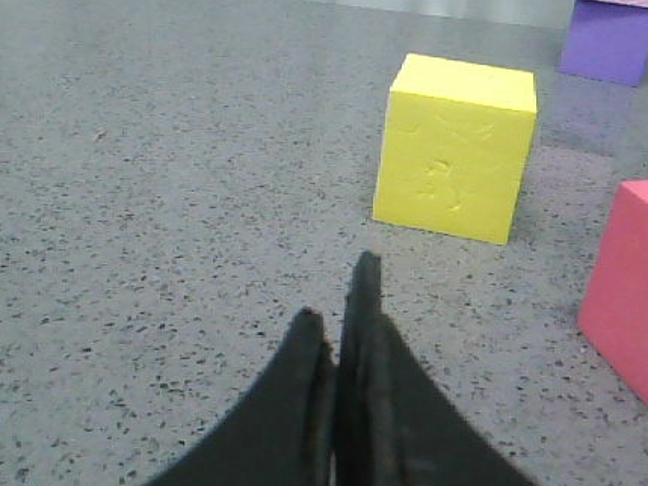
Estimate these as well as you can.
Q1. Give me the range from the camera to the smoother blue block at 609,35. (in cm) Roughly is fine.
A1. 56

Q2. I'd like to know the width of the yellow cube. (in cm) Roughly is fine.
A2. 6

